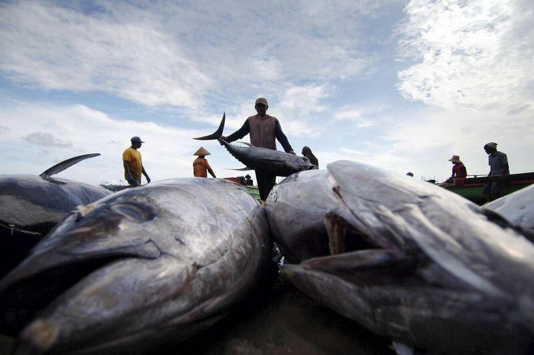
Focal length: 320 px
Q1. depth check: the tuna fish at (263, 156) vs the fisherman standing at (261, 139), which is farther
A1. The fisherman standing

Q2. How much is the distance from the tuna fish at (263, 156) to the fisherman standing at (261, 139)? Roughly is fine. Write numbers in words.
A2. Sixty-nine centimetres

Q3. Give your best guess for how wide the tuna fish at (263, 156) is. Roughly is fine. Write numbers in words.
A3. Twenty-seven centimetres

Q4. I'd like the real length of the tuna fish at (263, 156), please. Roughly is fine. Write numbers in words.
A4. One hundred thirty-seven centimetres

